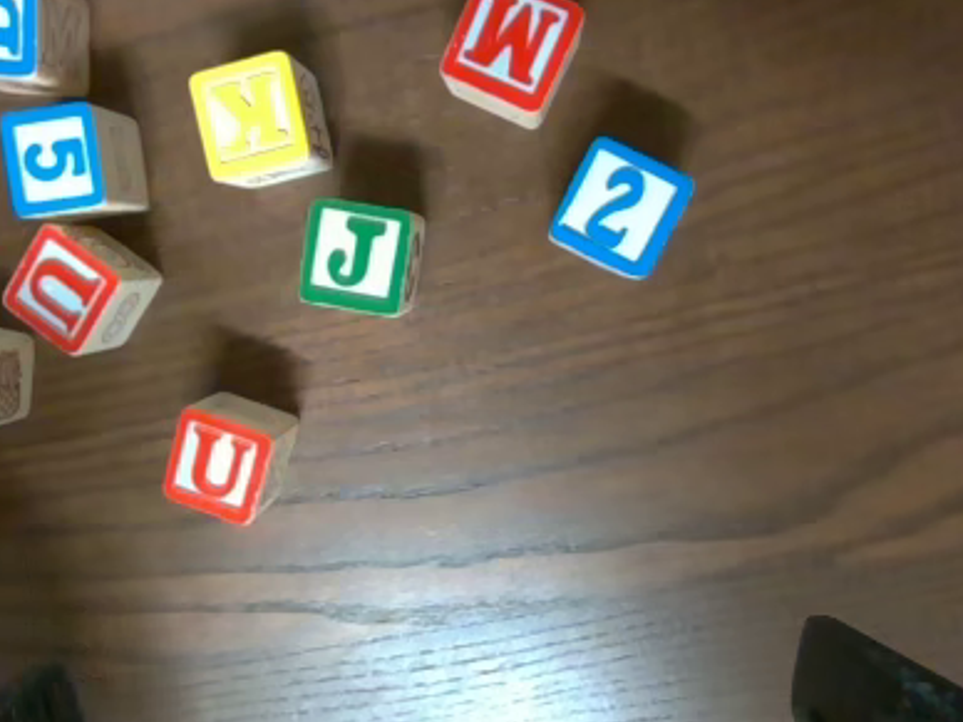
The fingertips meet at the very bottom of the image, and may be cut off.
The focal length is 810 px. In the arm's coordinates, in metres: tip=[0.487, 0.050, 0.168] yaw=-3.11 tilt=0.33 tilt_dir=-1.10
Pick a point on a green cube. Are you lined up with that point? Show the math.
Green cube: at (361, 239)
Going straight down, the gripper lands at: (490, 447)
Gap right in the image ≈ -0.036 m
Gap up in the image ≈ 0.065 m
Image right, in the arm's axes = (cos(yaw), sin(yaw)) = (cos(-3.11), sin(-3.11)) = (-1.000, -0.032)
Image up, in the arm's axes = (-sin(yaw), cos(yaw)) = (0.032, -1.000)
Move = gap right × image right + gap up × image up = -0.036 × (-1.000, -0.032) + 0.065 × (0.032, -1.000) = (0.038, -0.064) m
New position = tip + move = (0.487, 0.050) + (0.038, -0.064) = (0.525, -0.014) m
Length of the move = √(0.038² + (-0.064)²) = 0.074 m
Lined up (within 0.02 m)? 0.074 ≥ 0.02, so no
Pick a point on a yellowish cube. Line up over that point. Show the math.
Yellowish cube: at (256, 93)
Going straight down, the gripper lands at: (490, 447)
Gap right in the image ≈ -0.065 m
Gap up in the image ≈ 0.105 m
Image right, in the arm's axes = (cos(yaw), sin(yaw)) = (cos(-3.11), sin(-3.11)) = (-1.000, -0.032)
Image up, in the arm's axes = (-sin(yaw), cos(yaw)) = (0.032, -1.000)
Move = gap right × image right + gap up × image up = -0.065 × (-1.000, -0.032) + 0.105 × (0.032, -1.000) = (0.068, -0.103) m
New position = tip + move = (0.487, 0.050) + (0.068, -0.103) = (0.555, -0.053) m
Length of the move = √(0.068² + (-0.103)²) = 0.123 m
Lined up before the move (within 0.02 m)? 0.123 ≥ 0.02, so no
